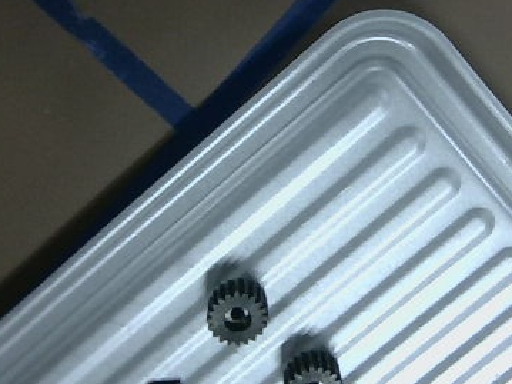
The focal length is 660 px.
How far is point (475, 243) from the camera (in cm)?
24.5
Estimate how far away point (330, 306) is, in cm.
24.7
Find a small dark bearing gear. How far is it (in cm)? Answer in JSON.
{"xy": [236, 310], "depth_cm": 23.7}
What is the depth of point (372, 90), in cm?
23.2
